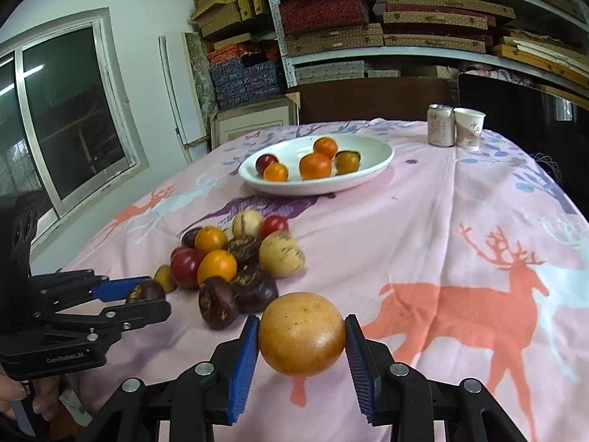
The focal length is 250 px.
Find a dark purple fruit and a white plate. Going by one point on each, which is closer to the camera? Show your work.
Dark purple fruit: at (218, 304), depth ≈ 17.5 cm
White plate: at (375, 152), depth ≈ 39.3 cm
Depths: 17.5 < 39.3
Closer: dark purple fruit
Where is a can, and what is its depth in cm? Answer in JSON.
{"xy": [439, 115], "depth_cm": 41.2}
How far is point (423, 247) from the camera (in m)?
0.22
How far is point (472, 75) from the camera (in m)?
0.72
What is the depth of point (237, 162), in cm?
56.0
